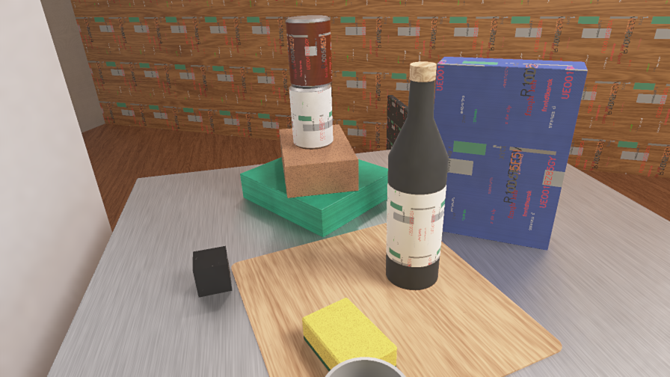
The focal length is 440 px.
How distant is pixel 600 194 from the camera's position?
84.3cm

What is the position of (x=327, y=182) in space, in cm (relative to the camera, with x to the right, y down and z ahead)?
(-1.2, -1.0, 75.4)

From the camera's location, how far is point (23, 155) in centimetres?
68.3

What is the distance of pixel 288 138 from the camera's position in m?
0.846

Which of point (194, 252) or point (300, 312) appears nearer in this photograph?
point (300, 312)

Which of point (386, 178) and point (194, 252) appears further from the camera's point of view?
point (386, 178)

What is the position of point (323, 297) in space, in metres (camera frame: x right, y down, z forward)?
(-0.016, 0.150, 0.602)

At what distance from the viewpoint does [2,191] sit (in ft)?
2.019

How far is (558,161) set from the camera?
2.039ft

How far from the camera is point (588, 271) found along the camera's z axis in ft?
2.083

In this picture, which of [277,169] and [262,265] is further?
[277,169]

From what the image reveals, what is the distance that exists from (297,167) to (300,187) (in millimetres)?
37

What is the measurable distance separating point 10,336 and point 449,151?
0.674 meters

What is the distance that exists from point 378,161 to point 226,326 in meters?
0.573

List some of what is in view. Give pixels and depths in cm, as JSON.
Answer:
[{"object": "sponge", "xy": [345, 335], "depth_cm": 49.2}, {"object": "can", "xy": [311, 117], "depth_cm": 76.0}, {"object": "box", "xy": [506, 143], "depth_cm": 63.9}]

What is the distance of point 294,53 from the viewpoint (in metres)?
0.723

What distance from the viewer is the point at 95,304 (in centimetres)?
60.9

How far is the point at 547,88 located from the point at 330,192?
37.0 centimetres
